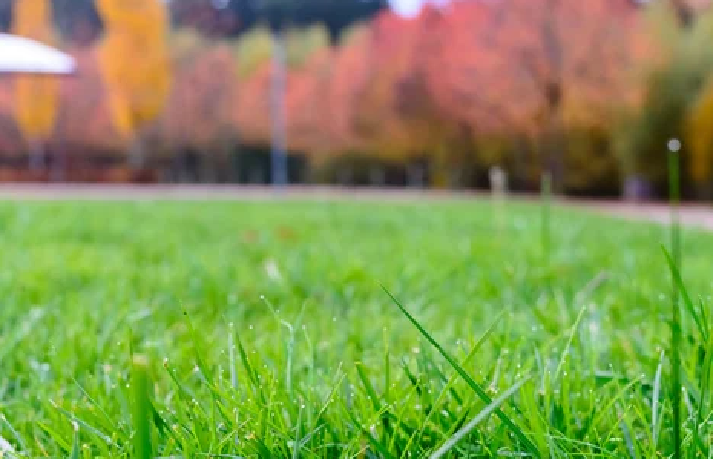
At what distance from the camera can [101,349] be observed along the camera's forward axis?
5.82 ft

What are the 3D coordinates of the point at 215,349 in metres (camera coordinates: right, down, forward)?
(-0.25, 0.21, 1.75)

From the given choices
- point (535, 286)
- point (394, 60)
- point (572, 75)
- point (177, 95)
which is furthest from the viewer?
point (177, 95)

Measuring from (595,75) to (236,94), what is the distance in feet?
72.4

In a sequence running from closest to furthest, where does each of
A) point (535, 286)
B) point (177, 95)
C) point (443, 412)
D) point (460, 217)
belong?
point (443, 412) < point (535, 286) < point (460, 217) < point (177, 95)

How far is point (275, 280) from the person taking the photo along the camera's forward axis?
3034 mm

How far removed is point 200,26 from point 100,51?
45.4 ft

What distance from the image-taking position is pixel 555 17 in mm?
25032

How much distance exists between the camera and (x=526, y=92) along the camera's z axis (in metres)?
25.5

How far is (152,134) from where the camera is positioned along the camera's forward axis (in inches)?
1805

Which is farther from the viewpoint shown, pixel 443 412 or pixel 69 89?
pixel 69 89

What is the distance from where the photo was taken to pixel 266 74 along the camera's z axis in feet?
143

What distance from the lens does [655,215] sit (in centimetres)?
1842

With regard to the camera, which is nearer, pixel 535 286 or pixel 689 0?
pixel 535 286

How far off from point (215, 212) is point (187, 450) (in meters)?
9.08

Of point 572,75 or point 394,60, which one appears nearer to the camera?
point 572,75

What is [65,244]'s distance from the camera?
15.0 ft

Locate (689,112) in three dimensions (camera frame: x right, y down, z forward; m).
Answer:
(9.76, -3.42, 28.94)

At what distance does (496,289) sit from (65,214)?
5314mm

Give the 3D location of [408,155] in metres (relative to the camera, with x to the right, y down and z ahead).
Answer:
(2.04, -2.89, 38.47)

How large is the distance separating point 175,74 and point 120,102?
4.46 m

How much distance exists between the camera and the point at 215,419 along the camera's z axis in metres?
1.03

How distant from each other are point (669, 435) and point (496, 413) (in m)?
0.24
